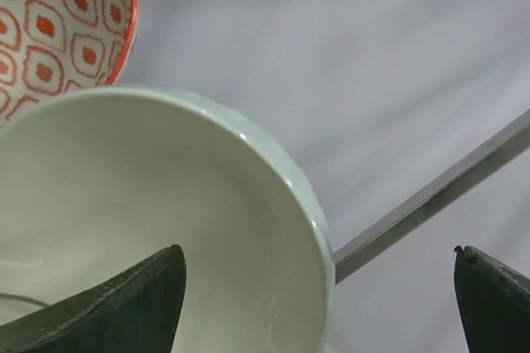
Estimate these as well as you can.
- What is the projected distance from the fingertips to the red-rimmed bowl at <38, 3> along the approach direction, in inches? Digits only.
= 4.7
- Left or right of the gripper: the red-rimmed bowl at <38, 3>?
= left
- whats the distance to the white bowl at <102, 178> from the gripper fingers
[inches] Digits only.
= 2.8
